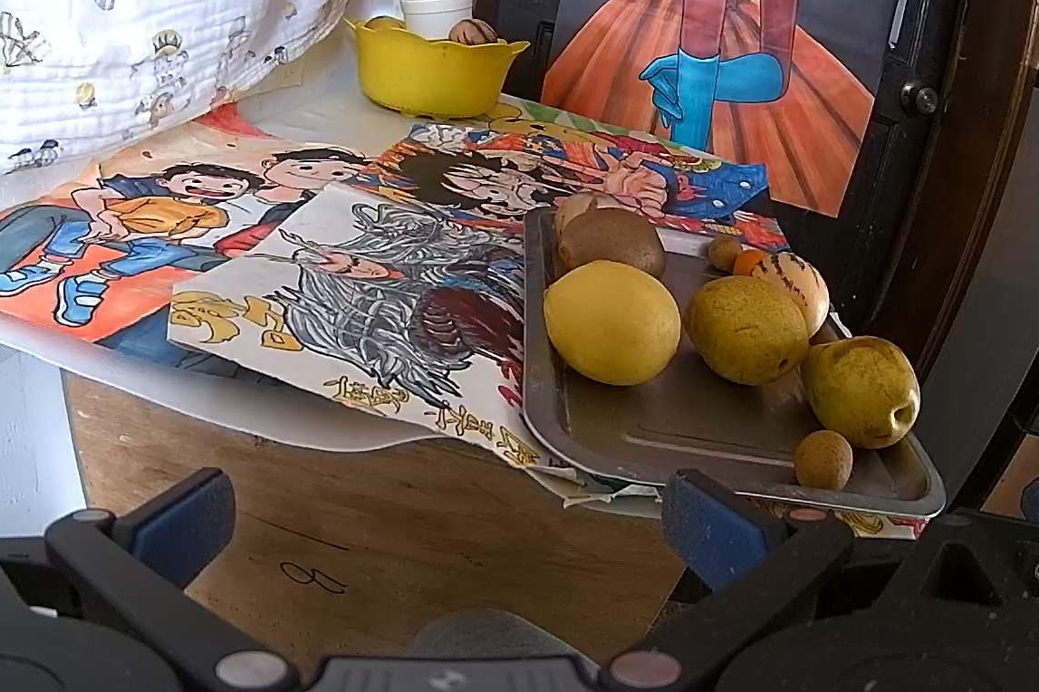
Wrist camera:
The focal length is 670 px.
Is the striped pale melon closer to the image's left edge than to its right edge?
no

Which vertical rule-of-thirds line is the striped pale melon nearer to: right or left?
right

